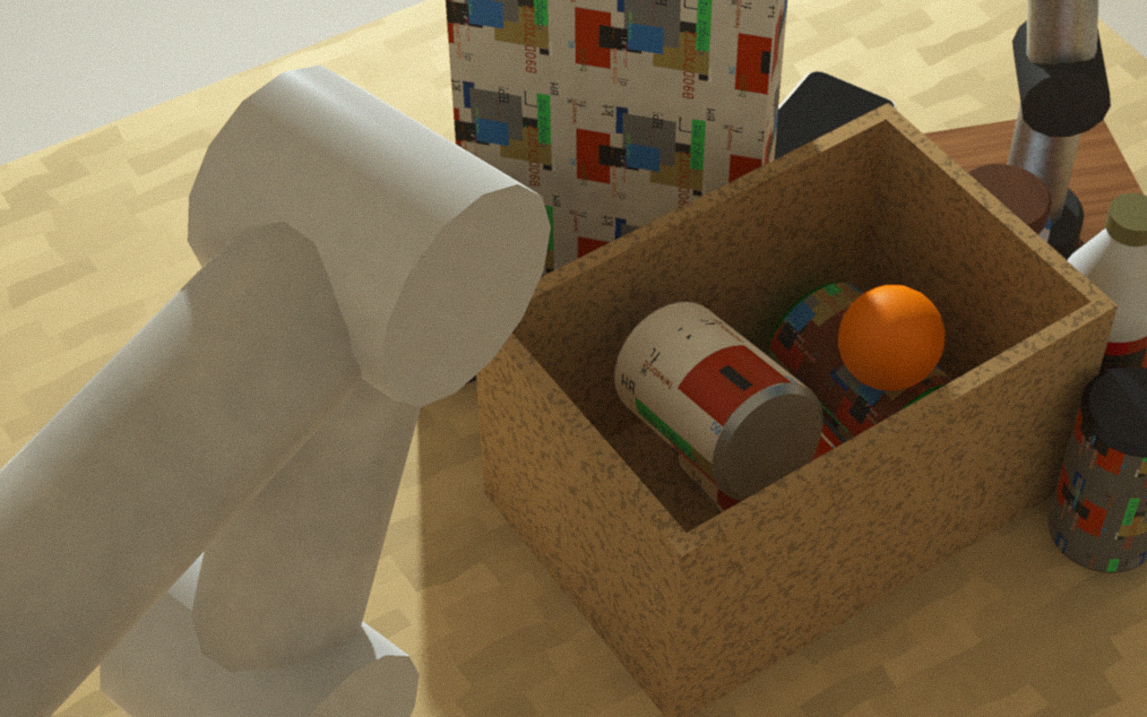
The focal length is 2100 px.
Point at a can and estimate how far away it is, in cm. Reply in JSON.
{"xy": [717, 399], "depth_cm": 114.5}
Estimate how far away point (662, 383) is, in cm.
117.7
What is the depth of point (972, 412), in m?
1.155
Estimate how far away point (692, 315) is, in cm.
120.3
